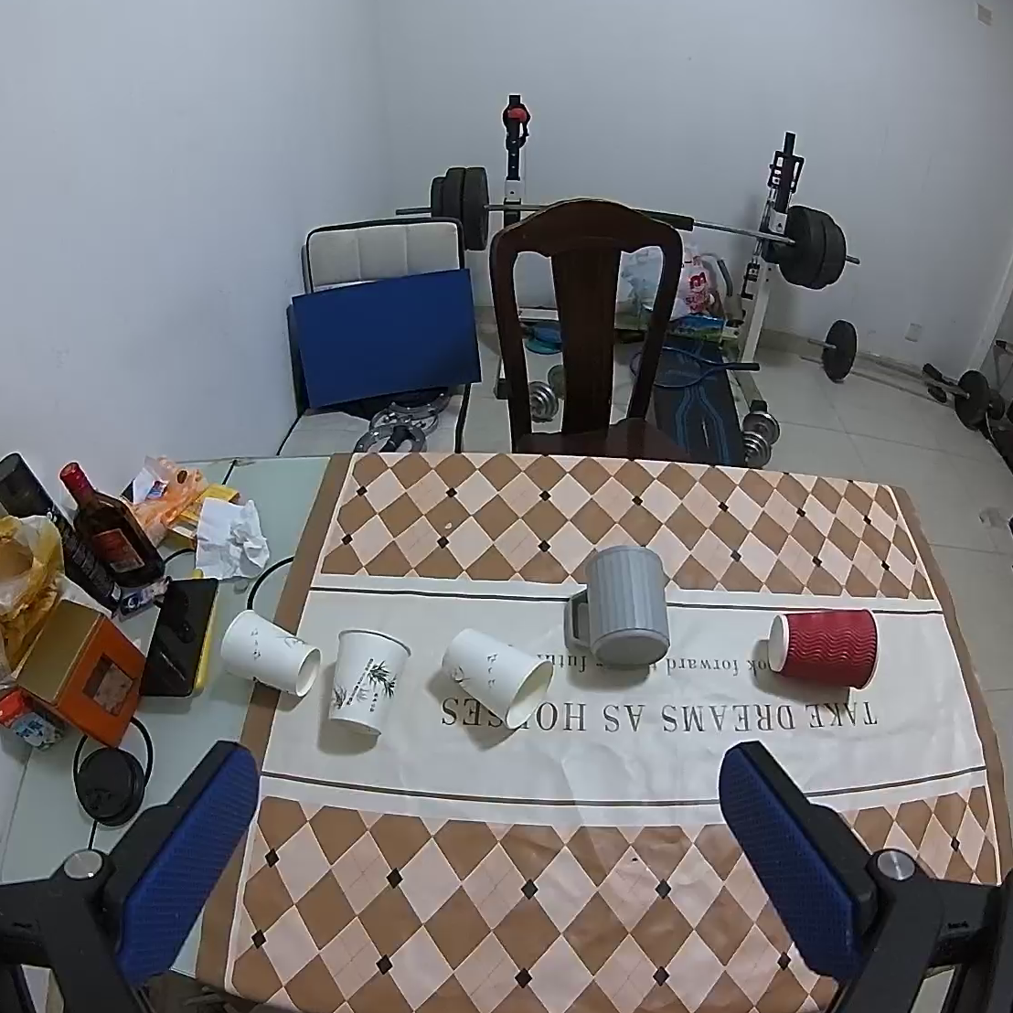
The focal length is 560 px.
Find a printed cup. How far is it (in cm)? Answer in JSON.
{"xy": [367, 684], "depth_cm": 50.4}
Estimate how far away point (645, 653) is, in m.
0.532
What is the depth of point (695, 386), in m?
1.771
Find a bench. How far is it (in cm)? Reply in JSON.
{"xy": [939, 784], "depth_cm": 44.7}
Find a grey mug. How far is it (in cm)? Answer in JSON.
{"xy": [625, 609], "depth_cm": 52.1}
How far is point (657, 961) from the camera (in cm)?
38.9
